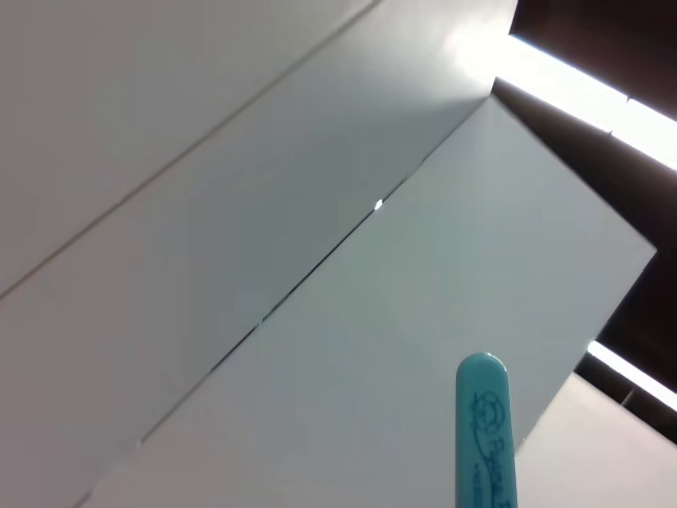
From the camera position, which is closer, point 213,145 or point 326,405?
point 213,145

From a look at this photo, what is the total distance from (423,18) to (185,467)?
627 mm

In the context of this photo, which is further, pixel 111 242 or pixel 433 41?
pixel 433 41

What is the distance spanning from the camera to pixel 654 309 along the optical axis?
8.232 feet

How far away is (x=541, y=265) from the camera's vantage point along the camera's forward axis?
1016 millimetres

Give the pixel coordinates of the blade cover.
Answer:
(482, 423)

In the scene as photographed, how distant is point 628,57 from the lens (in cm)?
184.4

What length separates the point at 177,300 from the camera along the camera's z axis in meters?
0.700

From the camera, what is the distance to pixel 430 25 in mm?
781

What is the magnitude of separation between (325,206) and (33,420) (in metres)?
0.430

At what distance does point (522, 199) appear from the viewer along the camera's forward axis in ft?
3.478

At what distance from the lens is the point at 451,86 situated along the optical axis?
959mm

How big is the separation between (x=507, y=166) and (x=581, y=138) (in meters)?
1.090

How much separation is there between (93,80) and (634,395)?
8.163 ft

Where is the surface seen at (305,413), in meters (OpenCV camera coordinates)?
(-0.035, 0.214, 0.880)

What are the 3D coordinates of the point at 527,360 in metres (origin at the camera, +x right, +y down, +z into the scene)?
(0.286, 0.152, 0.944)

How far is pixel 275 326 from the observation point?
3.029 feet

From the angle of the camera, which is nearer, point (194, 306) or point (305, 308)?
point (194, 306)
